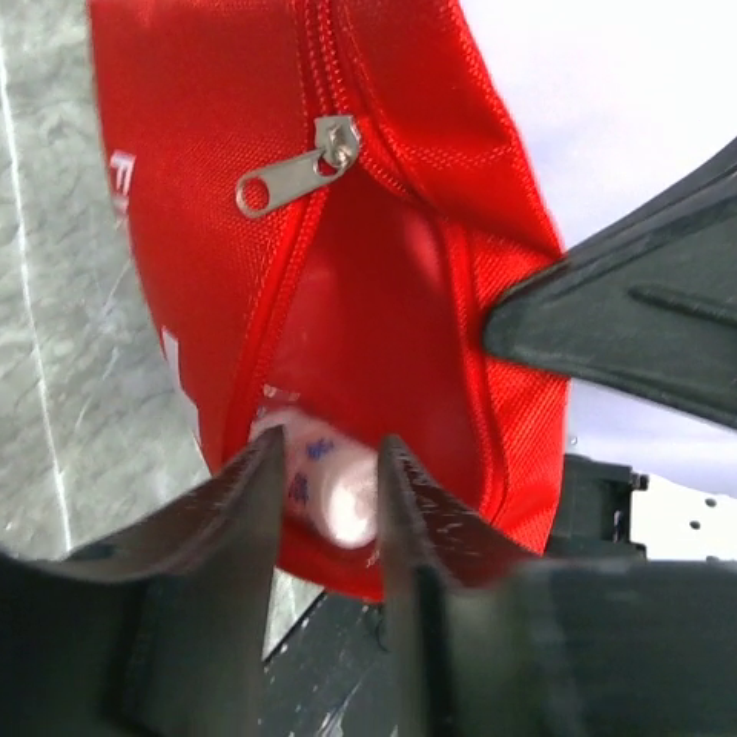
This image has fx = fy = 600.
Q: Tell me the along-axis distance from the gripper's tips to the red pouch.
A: 1.1 in
